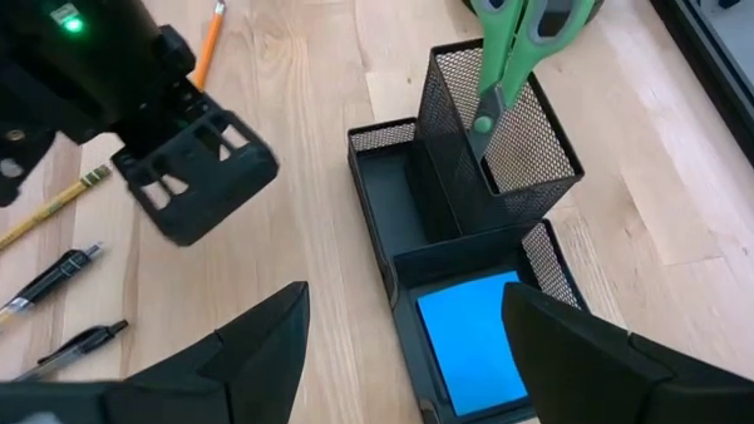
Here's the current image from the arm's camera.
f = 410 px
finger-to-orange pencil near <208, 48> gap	33.7 centimetres
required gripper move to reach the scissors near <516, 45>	7.3 centimetres to the right, then 7.2 centimetres up, then 14.9 centimetres forward
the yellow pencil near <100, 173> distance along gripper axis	20.4 centimetres
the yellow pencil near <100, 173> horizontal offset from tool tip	21.2 centimetres to the left
